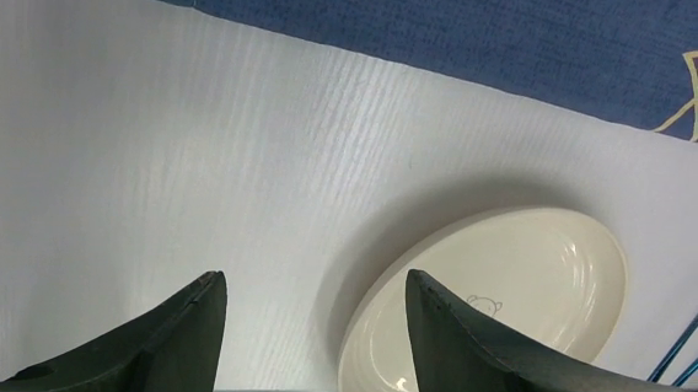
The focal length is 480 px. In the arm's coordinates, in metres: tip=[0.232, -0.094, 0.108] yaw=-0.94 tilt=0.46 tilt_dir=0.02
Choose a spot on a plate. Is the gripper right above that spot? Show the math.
Plate: at (501, 290)
Spot straight below the gripper: (261, 167)
Offset right in the image ~ 0.153 m
Offset up in the image ~ -0.106 m
Image right, in the arm's axes = (cos(yaw), sin(yaw)) = (cos(-0.94), sin(-0.94)) = (0.590, -0.808)
Image up, in the arm's axes = (-sin(yaw), cos(yaw)) = (0.808, 0.590)
Move = offset right * image right + offset up * image up = 0.153 * (0.590, -0.808) + (-0.106) * (0.808, 0.590) = (0.005, -0.186) m
New position = tip + move = (0.232, -0.094) + (0.005, -0.186) = (0.237, -0.280) m
Distance to move = sqrt(0.005**2 + (-0.186)**2) = 0.186 m
Lined up (within 0.02 m)? 0.186 >= 0.02, so no
